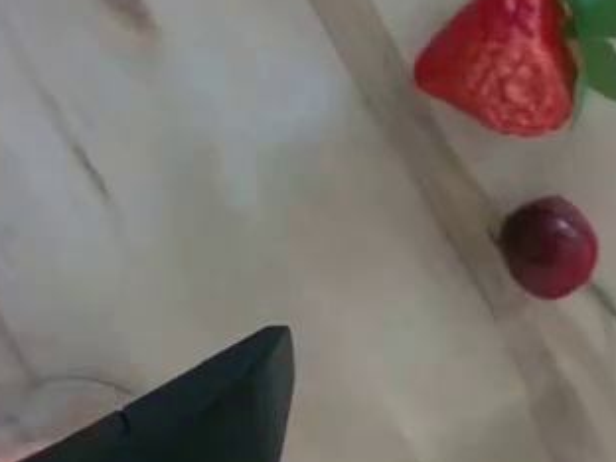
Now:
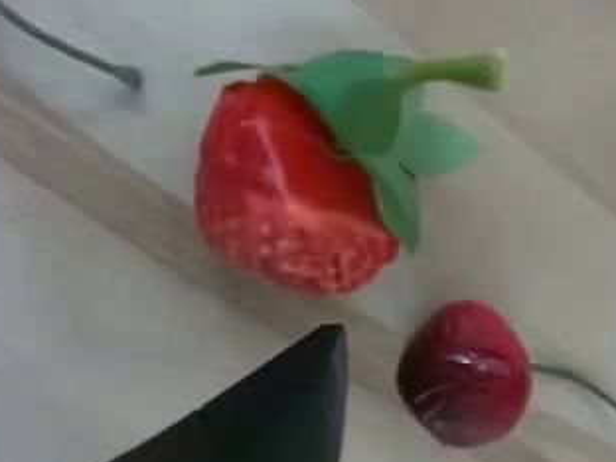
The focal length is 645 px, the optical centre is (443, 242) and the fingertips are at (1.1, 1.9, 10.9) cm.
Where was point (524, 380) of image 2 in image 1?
[593, 258]
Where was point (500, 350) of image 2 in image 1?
[585, 231]
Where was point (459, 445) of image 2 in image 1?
[528, 289]
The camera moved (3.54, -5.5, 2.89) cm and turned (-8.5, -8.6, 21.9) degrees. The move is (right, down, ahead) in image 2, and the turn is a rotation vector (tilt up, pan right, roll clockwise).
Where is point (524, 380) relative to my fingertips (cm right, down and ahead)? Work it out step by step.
Match in image 1: (593, 258)
Lens distortion: small
With the camera's turn undone = (593, 258) rotated by (8.5, 8.6, -21.9) degrees = (676, 82)
Parallax in y = 82 - 380 = -298 px
Pixels from centre = 82 - 242 = -160 px
Depth = (focal length · move down - pixels from centre · move ahead) / parallax = (645 · (-5.5) - (-160) · 2.89) / (-298) = (-3547.5 - (-462.4)) / (-298) = -3085.1 / (-298) = 10.4 cm
Right of the camera = (x - centre x) · depth / focal length = (524 - 443) · 10.4 / 645 = 1.3 cm
Down from the camera = (y - centre y) · depth / focal length = (380 - 242) · 10.4 / 645 = 2.2 cm
From the fingertips = (right, down, depth) - fingertips = (1.3, 2.2, 10.4) - (1.1, 1.9, 10.9) = (0.2, 0.3, -0.5) cm
If I closed now, would that point be between the fingertips? yes
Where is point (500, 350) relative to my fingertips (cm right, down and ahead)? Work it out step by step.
Match in image 1: (585, 231)
Lens distortion: small
With the camera's turn undone = (585, 231) rotated by (8.5, 8.6, -21.9) degrees = (658, 59)
Parallax in y = 59 - 350 = -291 px
Pixels from centre = 59 - 242 = -183 px
Depth = (focal length · move down - pixels from centre · move ahead) / parallax = (645 · (-5.5) - (-183) · 2.89) / (-291) = (-3547.5 - (-528.87)) / (-291) = -3018.63 / (-291) = 10.4 cm
Right of the camera = (x - centre x) · depth / focal length = (500 - 443) · 10.4 / 645 = 0.9 cm
Down from the camera = (y - centre y) · depth / focal length = (350 - 242) · 10.4 / 645 = 1.7 cm
From the fingertips = (right, down, depth) - fingertips = (0.9, 1.7, 10.4) - (1.1, 1.9, 10.9) = (-0.2, -0.2, -0.5) cm
If I closed now, would that point be between the fingertips? yes
